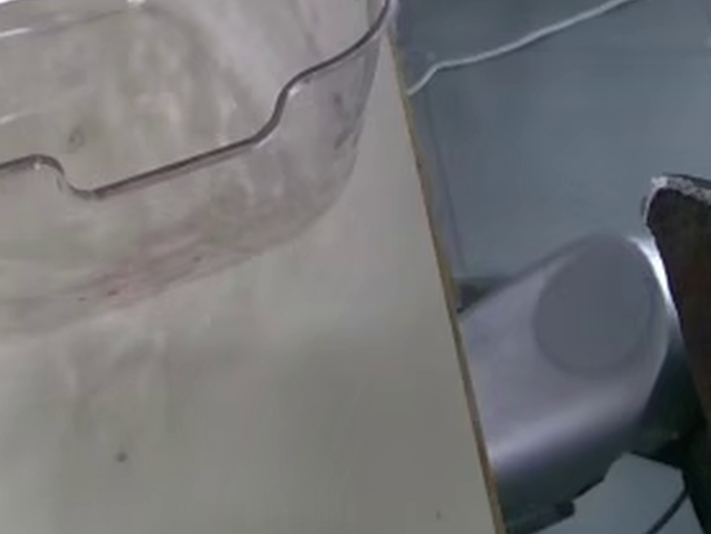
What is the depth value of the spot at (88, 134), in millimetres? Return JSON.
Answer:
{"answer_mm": 302}
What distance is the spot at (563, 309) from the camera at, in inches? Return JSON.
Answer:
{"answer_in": 18.0}
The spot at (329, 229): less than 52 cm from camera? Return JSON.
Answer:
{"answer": true}
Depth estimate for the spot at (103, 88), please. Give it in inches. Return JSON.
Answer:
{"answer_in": 12.4}
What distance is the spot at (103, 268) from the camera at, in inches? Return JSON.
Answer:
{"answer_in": 10.5}
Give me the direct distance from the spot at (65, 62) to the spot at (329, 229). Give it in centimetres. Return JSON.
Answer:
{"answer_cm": 10.5}
